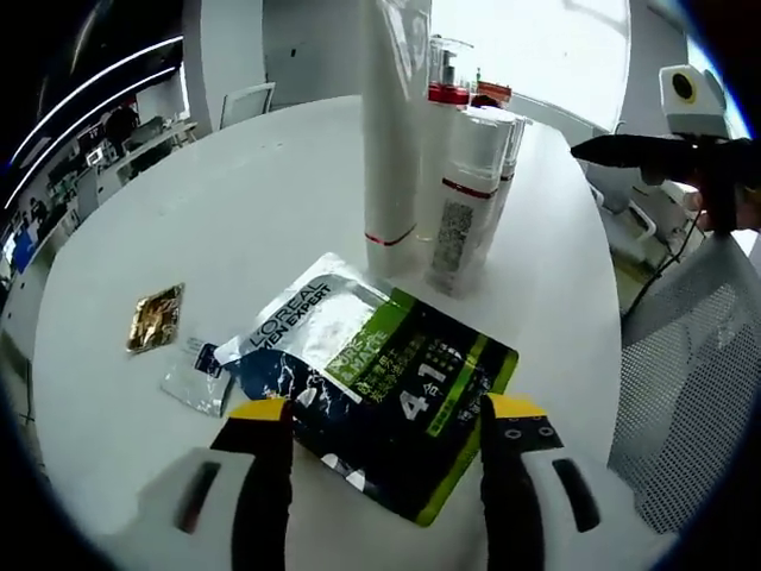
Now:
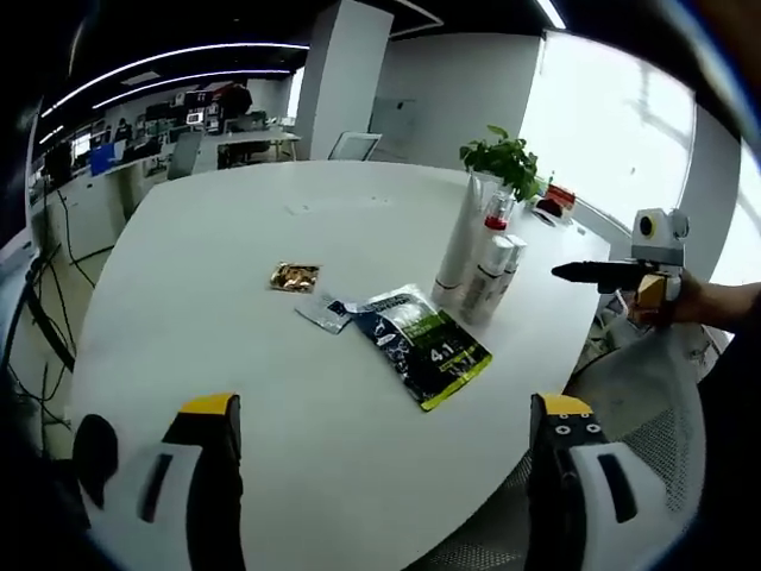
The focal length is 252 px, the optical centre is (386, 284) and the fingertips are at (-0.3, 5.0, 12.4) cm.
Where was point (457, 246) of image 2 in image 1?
[384, 150]
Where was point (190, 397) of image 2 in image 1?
out of view
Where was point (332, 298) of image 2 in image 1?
[201, 342]
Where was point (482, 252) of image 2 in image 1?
[442, 152]
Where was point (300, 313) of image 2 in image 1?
[163, 389]
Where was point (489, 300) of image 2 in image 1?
[482, 243]
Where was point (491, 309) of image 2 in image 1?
[485, 255]
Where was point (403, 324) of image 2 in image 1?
[328, 353]
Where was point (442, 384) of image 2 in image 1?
[444, 462]
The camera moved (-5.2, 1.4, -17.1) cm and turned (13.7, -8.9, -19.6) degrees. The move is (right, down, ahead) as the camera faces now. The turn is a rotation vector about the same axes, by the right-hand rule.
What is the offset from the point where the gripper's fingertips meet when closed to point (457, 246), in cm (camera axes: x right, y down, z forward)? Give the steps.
Match in image 1: (384, 150)
Lens distortion: too large to triangulate
Depth ≈ 30.1 cm
Right of the camera ≈ 8.8 cm
Down from the camera ≈ -4.7 cm
From the fingertips = (right, down, depth) − fingertips = (8.8, -4.7, 30.1) − (-0.3, 5.0, 12.4) = (9.1, -9.7, 17.7) cm
If I closed now, would that point be between the fingertips? no
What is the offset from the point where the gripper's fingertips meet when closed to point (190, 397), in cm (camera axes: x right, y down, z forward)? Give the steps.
Match in image 1: out of view, so can't triangulate
Depth ≈ 17.0 cm
Right of the camera ≈ -19.0 cm
Down from the camera ≈ 11.0 cm
From the fingertips = (right, down, depth) − fingertips = (-19.0, 11.0, 17.0) − (-0.3, 5.0, 12.4) = (-18.7, 6.0, 4.6) cm
If I closed now, would that point be between the fingertips? no
